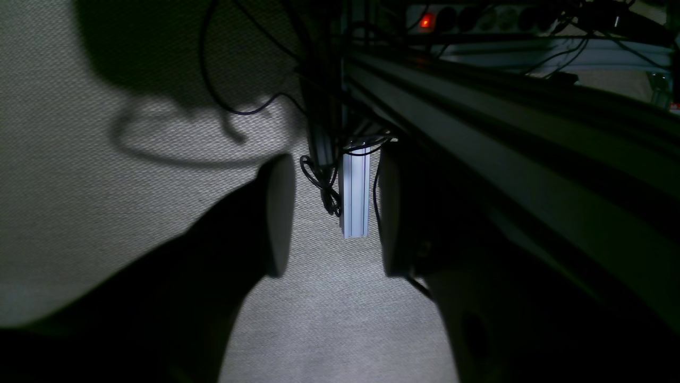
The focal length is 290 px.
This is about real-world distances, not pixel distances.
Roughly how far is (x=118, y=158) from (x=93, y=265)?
11.66 inches

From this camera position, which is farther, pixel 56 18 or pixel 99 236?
pixel 99 236

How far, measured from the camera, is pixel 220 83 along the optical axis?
0.558m

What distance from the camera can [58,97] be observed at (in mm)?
528

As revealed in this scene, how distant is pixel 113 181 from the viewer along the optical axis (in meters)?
0.610

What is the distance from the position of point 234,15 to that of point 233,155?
265mm

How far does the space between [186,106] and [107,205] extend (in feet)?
0.970

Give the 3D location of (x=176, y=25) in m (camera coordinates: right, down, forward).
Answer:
(-0.302, -0.300, 0.509)

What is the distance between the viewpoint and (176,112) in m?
0.570

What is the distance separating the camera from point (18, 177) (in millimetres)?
575

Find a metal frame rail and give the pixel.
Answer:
[504, 154]

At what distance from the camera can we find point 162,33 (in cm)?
51.1

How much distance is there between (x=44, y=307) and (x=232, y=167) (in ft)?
2.047

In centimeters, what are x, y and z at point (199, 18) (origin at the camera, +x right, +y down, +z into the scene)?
(-26.0, -31.2, 50.8)

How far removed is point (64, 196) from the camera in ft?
1.988

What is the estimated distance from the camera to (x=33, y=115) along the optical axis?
0.532m
